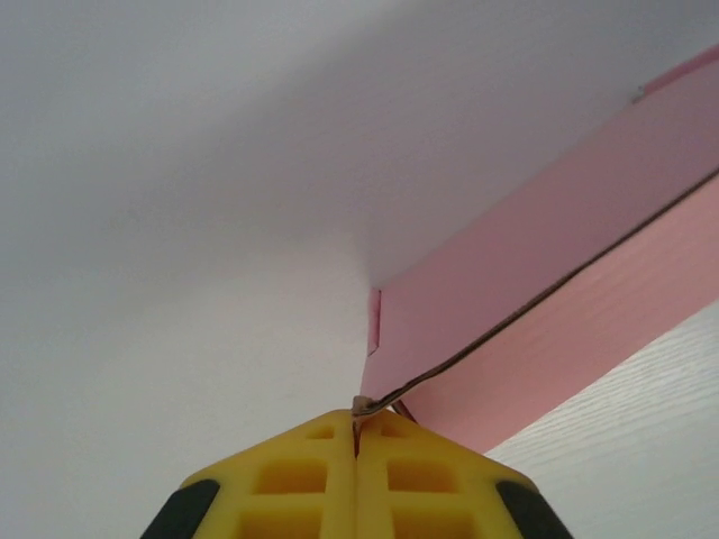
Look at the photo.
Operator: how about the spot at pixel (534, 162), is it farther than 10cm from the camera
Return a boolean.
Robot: true
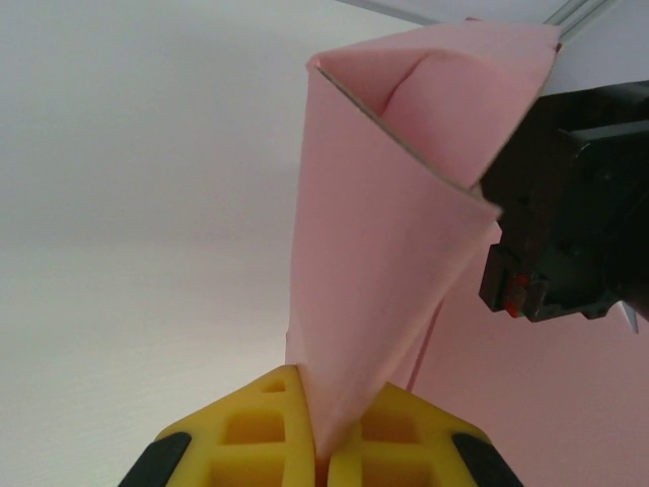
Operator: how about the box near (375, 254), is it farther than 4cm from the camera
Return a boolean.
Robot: true
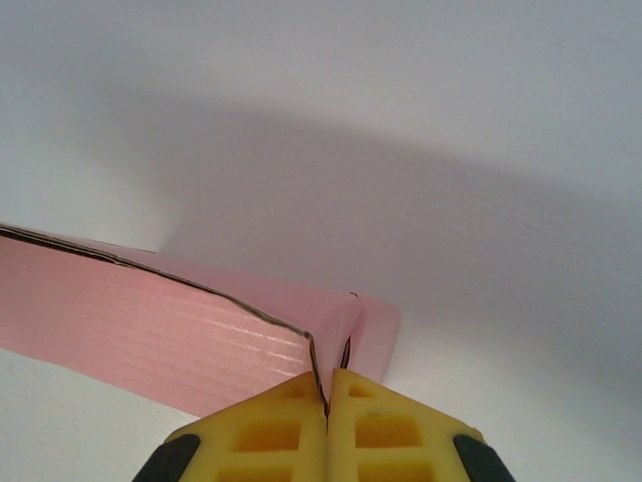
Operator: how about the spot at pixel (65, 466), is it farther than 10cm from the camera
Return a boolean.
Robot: true
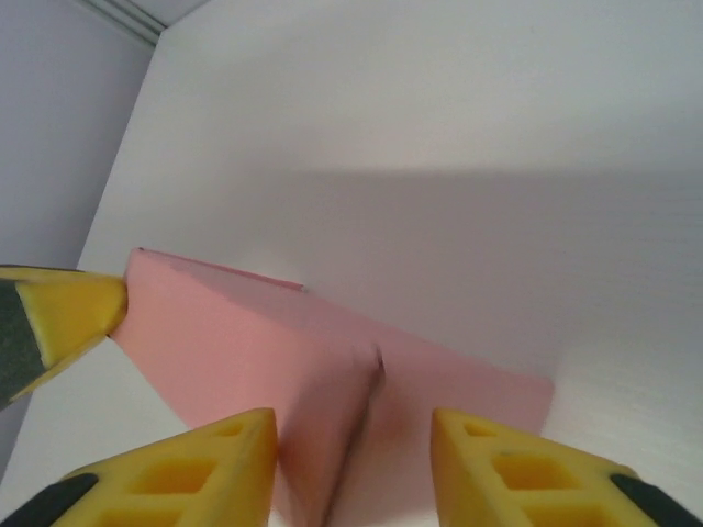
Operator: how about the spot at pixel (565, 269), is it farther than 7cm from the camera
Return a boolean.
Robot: true
